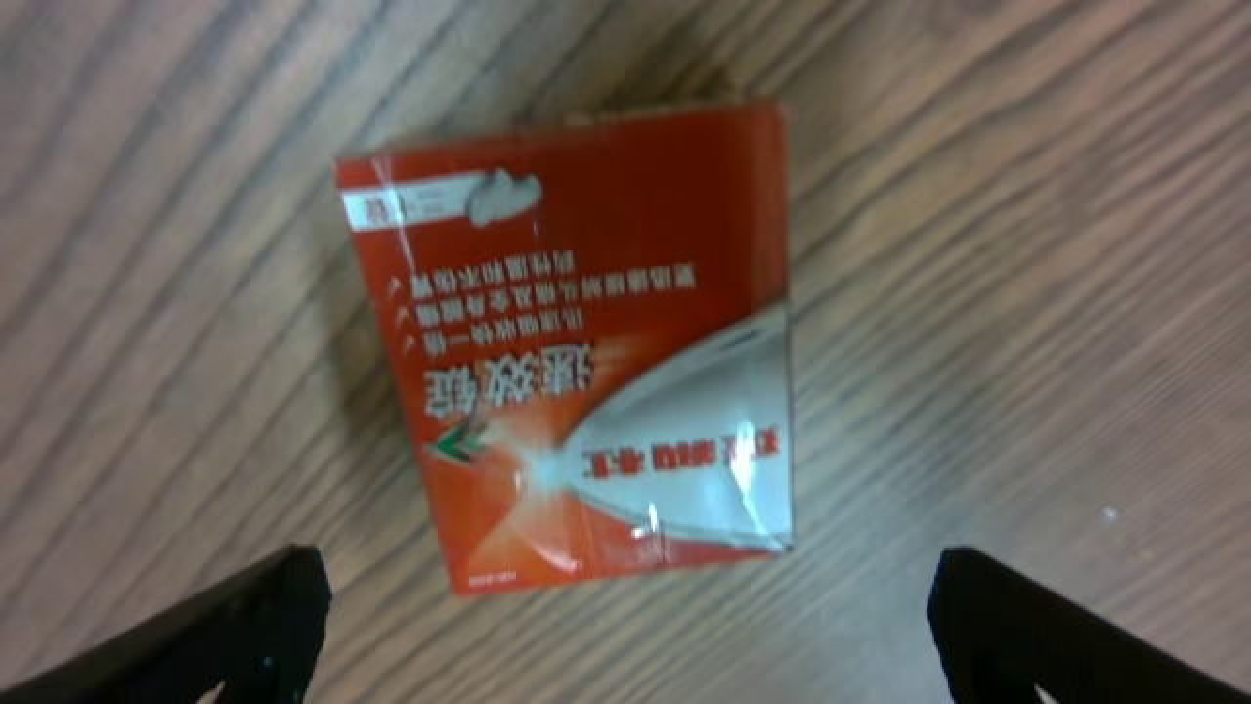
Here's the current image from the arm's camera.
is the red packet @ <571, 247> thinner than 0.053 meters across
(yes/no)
no
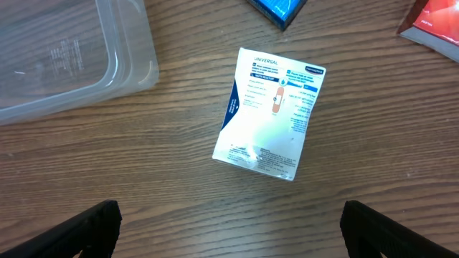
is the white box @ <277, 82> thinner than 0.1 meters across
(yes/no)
yes
